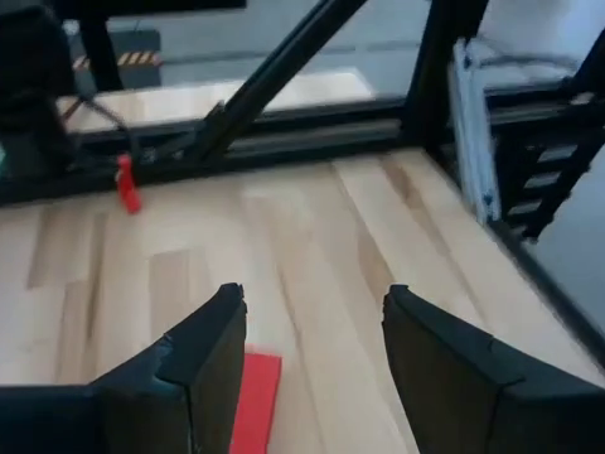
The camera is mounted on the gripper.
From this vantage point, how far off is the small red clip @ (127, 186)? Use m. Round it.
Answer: Approx. 0.34 m.
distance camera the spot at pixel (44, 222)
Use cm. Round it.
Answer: Approx. 32 cm.
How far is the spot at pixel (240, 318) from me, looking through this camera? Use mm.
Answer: Approx. 89 mm.
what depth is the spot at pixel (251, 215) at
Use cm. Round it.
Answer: Approx. 35 cm.
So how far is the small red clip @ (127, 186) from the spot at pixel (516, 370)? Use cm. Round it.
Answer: Approx. 33 cm.
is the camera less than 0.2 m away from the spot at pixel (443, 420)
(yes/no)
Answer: Yes.
